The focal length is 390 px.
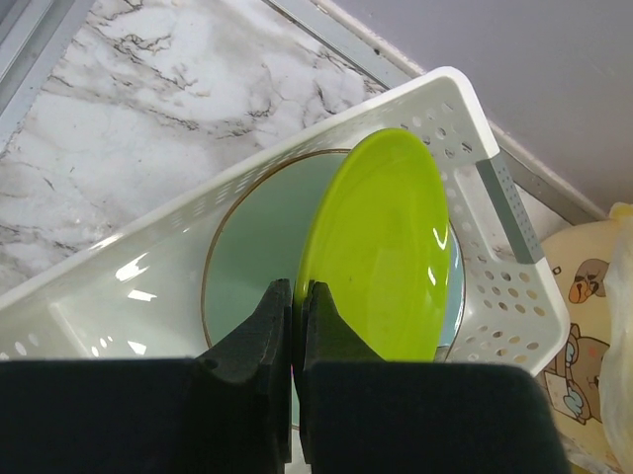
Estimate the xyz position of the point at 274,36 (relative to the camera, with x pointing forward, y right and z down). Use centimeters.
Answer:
(28.0, -3.3, -15.0)

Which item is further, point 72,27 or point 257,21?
point 257,21

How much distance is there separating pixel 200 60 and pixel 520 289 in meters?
0.280

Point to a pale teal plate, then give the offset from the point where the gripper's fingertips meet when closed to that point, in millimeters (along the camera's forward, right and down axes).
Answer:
(252, 257), offset (104, -37, -9)

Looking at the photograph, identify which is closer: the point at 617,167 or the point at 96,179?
the point at 96,179

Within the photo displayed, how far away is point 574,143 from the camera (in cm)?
33.7

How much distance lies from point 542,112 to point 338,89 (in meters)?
0.172

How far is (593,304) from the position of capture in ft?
0.873

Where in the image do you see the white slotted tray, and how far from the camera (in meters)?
[465, 94], 0.237 meters

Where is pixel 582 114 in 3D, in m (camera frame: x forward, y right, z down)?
(0.301, 0.206, -0.101)

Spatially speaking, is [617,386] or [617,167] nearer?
[617,386]

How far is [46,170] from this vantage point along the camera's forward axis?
229 millimetres

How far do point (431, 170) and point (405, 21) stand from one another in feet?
0.528

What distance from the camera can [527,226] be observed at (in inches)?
10.13

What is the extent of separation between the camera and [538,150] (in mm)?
368

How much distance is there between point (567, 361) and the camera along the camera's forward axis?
0.279 m

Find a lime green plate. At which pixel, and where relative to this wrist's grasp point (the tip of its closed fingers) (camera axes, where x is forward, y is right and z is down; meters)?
(381, 248), offset (0.050, 0.038, -0.015)

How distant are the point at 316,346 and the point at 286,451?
0.035m

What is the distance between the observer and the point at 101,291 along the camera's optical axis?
0.238 metres

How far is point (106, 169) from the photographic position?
0.241 meters
